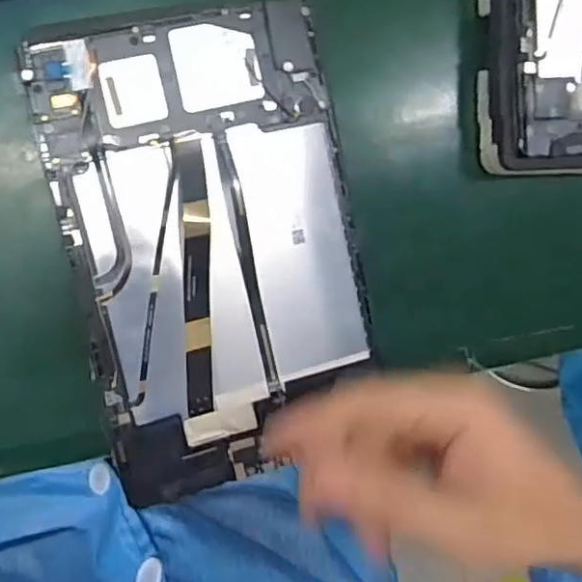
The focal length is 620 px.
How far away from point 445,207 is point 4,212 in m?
0.257

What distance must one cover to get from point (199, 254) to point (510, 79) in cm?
20.1

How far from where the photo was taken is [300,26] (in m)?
0.313

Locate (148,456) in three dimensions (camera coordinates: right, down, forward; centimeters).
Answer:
(-7.6, 8.4, 32.1)

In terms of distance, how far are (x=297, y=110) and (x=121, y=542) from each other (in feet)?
0.874

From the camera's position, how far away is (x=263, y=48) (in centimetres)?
31.3

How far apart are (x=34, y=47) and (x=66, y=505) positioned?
0.986ft

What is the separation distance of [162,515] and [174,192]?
0.651 ft

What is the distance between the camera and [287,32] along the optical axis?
312mm

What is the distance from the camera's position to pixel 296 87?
0.319 meters

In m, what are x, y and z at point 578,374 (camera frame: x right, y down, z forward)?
(0.383, 0.108, 0.927)

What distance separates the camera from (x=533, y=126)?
364 millimetres

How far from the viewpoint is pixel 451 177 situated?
39.1 cm

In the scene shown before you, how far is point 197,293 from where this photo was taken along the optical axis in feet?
1.043

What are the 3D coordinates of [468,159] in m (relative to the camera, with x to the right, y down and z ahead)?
(0.103, -0.082, 0.389)

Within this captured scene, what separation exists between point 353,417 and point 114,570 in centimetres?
17.5

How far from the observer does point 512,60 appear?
0.358m

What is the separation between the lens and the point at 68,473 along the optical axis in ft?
1.384
